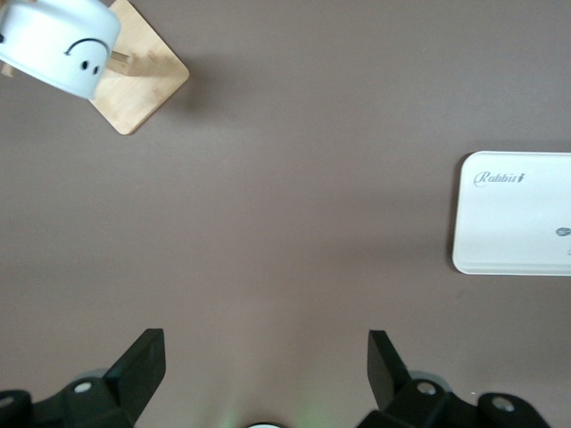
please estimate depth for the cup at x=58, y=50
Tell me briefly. It's 30.5 centimeters away.
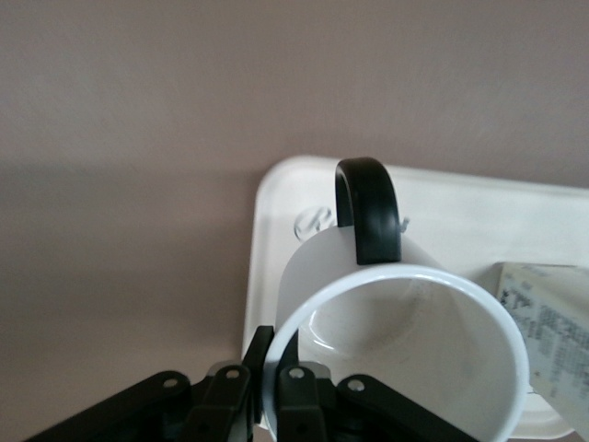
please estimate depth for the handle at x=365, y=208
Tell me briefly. It's 12.3 centimeters away.
